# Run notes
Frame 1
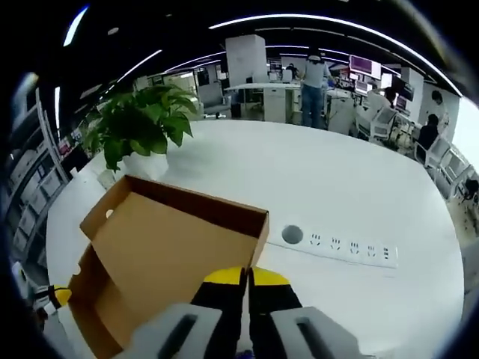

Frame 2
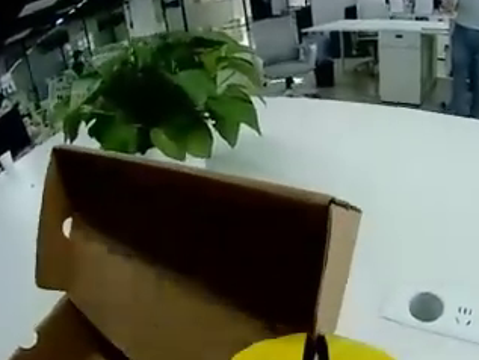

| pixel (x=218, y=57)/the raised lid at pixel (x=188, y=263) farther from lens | pixel (x=218, y=57) |
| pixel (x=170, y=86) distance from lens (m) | 0.5 |
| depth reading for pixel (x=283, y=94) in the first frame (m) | 2.4 |
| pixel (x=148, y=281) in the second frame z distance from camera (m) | 0.2 |
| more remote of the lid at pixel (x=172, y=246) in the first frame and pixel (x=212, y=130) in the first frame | pixel (x=212, y=130) in the first frame |
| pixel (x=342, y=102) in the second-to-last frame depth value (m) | 1.9 |
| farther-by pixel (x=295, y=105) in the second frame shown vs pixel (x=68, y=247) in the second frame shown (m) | 0.6 |
